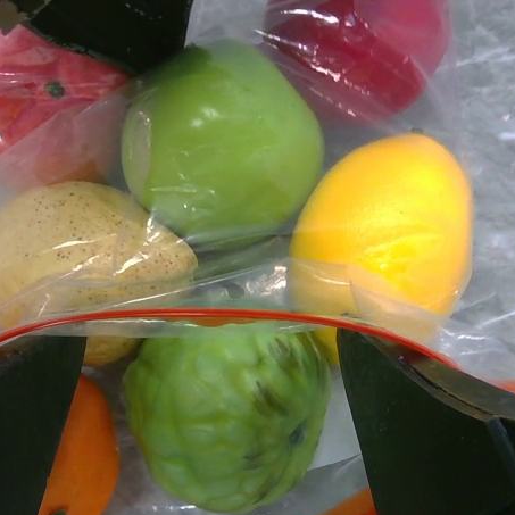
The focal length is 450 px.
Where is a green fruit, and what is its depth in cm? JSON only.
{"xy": [227, 403], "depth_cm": 13.3}
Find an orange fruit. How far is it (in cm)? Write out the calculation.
Position in the image: (381, 247)
Endpoints: (303, 207), (470, 250)
Apparent size = sqrt((470 - 303)^2 + (250 - 207)^2) = 172 px
Real size ≈ 5.8 cm
Distance = focal length * real size / apparent size = 450 * 5.8 / 172 = 15.2 cm
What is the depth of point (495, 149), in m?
0.214
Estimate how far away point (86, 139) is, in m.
0.174
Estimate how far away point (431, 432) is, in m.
0.082
